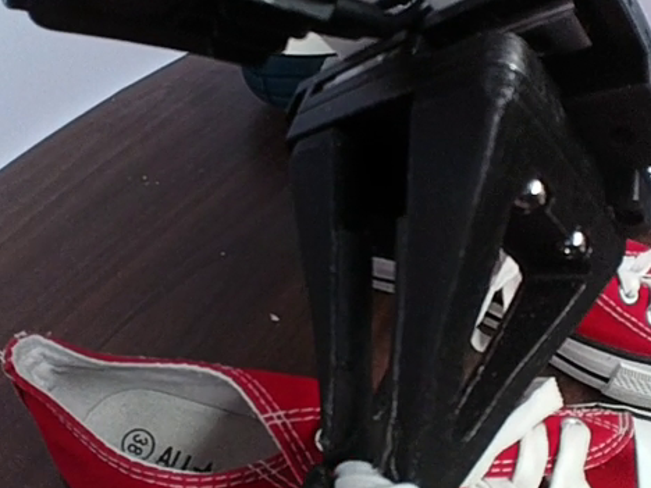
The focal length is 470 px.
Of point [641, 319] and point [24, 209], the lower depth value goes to point [641, 319].
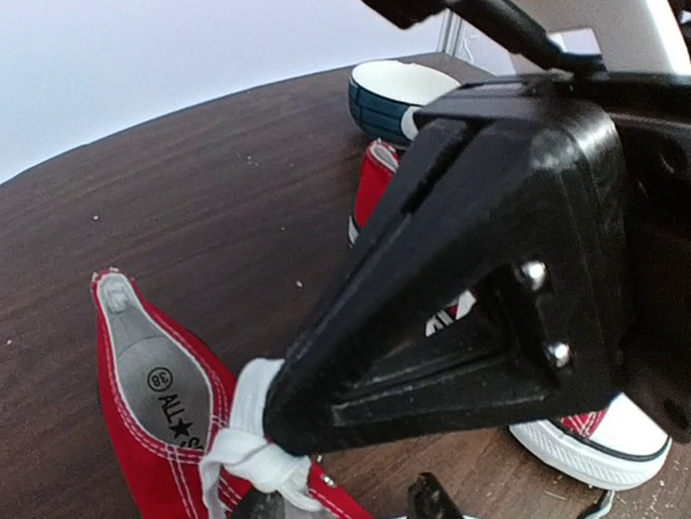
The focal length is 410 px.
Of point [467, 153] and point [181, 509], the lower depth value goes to point [467, 153].
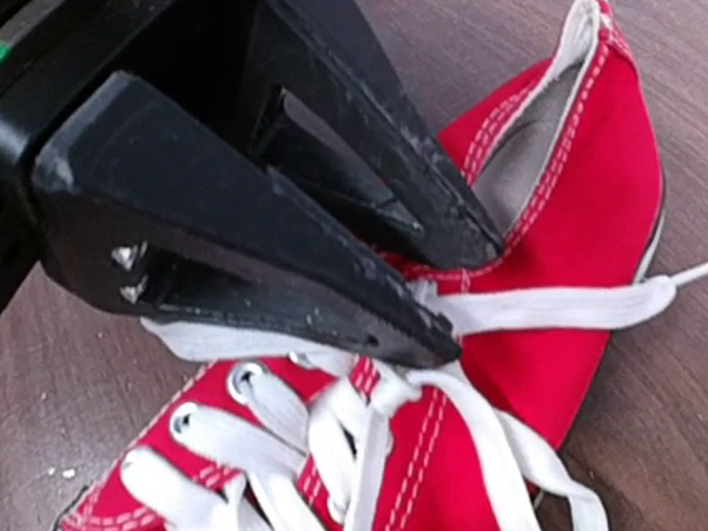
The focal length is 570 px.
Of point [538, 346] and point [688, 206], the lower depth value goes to point [538, 346].
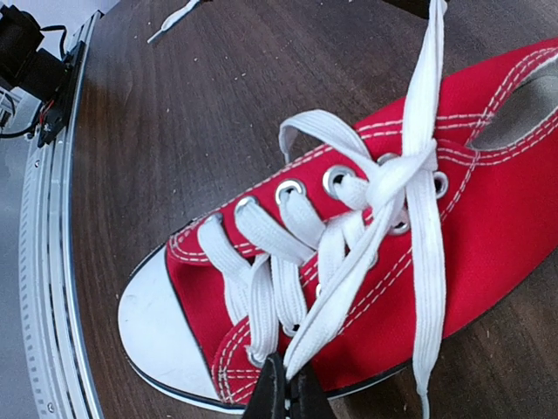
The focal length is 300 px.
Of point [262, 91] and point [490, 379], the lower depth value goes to point [490, 379].
